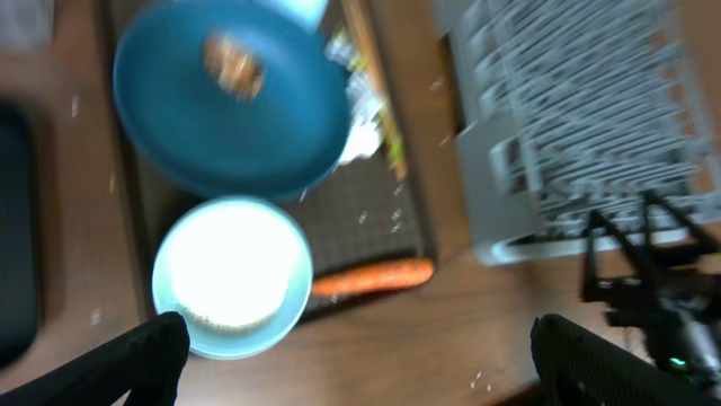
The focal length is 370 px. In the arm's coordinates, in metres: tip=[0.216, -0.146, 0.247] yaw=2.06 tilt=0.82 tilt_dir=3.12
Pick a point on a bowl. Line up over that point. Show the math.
Bowl: pixel (216, 344)
Spot straight below the gripper: (224, 302)
Offset right in the image ≈ -0.006 m
Offset up in the image ≈ -0.031 m
Image right, in the arm's axes = (cos(yaw), sin(yaw)) = (cos(2.06), sin(2.06)) = (-0.470, 0.883)
Image up, in the arm's axes = (-sin(yaw), cos(yaw)) = (-0.883, -0.470)
Move = offset right * image right + offset up * image up = -0.006 * (-0.470, 0.883) + (-0.031) * (-0.883, -0.470) = (0.030, 0.009) m
New position = tip + move = (0.216, -0.146) + (0.030, 0.009) = (0.246, -0.137) m
Length of the move = sqrt(0.030^2 + 0.009^2) = 0.031 m
Lined up before moving (within 0.02 m)? 0.031 >= 0.02, so no
